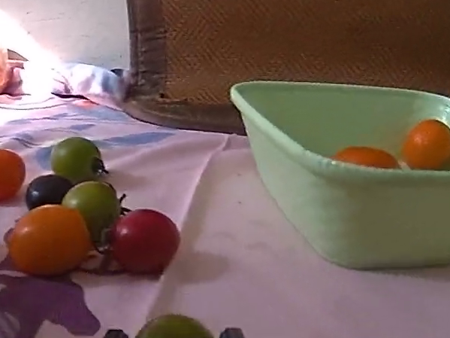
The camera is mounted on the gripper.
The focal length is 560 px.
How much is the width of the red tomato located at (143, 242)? The width across the red tomato located at (143, 242) works out to 1 in.
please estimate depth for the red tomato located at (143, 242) From the lens, the red tomato located at (143, 242) is about 9 in away.
